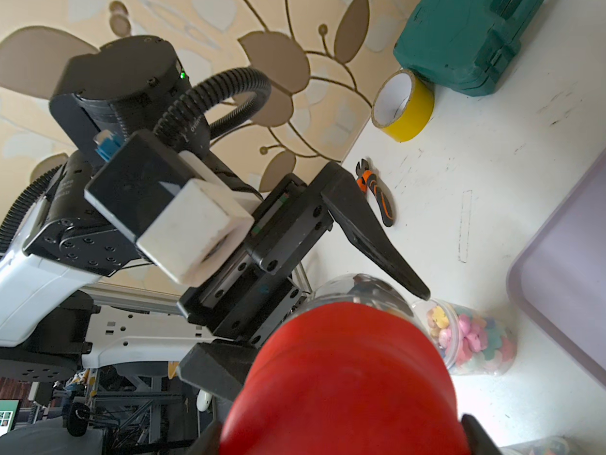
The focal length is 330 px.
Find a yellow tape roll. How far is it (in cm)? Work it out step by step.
Position in the image: (404, 100)
Edges: (379, 89), (427, 122)
Size in the image = sqrt((427 - 379)**2 + (122 - 89)**2) = 58 px
Real size ~ 9.6 cm
Depth = focal length * real size / size in the image = 330 * 9.6 / 58 = 54.6 cm
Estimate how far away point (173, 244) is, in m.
0.118
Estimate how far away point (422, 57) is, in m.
0.457
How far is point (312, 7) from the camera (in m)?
0.546
